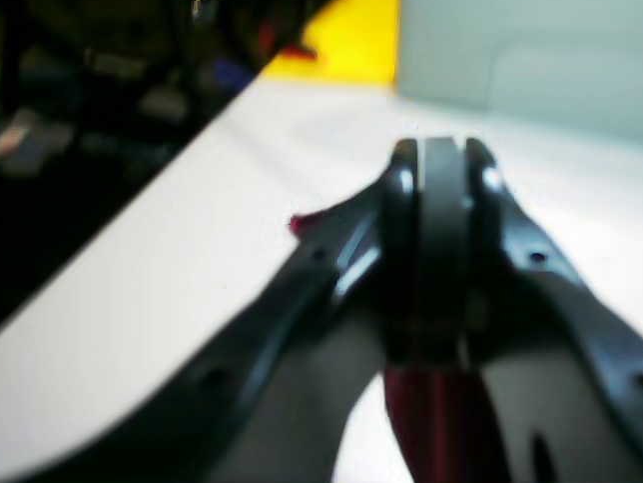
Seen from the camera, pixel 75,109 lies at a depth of 1307 mm.
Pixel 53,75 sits 1428 mm from the camera.
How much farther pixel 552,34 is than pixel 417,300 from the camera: 352 mm.
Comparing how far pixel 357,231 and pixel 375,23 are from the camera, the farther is pixel 375,23.
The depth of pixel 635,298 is 366 mm.
